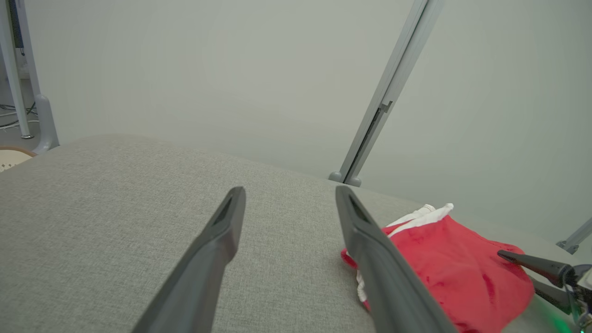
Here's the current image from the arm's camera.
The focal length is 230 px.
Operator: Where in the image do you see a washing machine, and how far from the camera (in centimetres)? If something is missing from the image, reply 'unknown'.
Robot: unknown
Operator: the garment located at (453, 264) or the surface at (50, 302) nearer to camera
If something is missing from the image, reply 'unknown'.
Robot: surface at (50, 302)
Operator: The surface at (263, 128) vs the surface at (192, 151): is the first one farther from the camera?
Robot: yes
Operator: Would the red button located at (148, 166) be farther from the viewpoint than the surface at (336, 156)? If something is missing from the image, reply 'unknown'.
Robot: unknown
